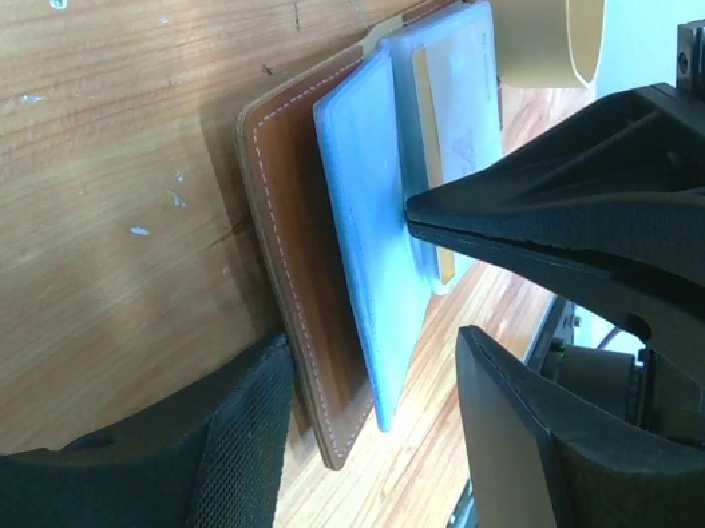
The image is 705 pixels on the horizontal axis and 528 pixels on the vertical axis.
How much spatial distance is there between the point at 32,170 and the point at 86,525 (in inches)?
2.39

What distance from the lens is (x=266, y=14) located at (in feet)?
0.442

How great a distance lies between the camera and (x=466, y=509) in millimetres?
313

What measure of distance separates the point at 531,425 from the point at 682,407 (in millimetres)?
336

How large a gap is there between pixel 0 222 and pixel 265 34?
0.074 meters

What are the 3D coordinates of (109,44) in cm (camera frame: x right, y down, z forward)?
(-4.2, -3.8, 10.0)

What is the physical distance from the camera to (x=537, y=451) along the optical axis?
0.071 metres

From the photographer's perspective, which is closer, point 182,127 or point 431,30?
point 182,127

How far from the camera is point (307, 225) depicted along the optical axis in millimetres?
138

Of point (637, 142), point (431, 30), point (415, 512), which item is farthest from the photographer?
point (415, 512)

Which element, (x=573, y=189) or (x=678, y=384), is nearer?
(x=573, y=189)

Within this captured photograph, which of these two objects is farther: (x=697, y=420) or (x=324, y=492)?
(x=697, y=420)

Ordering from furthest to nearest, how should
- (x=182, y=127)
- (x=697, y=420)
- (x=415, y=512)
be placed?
(x=697, y=420)
(x=415, y=512)
(x=182, y=127)

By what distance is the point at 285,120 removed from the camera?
0.126 metres

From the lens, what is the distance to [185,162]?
11.8 cm

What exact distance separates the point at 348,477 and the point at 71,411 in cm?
11.1

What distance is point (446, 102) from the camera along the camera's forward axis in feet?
0.610

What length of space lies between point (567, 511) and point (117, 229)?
0.086 m

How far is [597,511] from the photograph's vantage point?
53mm

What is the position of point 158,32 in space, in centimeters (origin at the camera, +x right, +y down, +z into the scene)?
(-3.6, -4.3, 10.9)

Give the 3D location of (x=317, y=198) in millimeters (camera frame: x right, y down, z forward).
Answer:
(-8, -16, 140)

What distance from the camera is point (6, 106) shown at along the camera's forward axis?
0.286 ft

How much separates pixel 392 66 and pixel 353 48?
0.012 meters
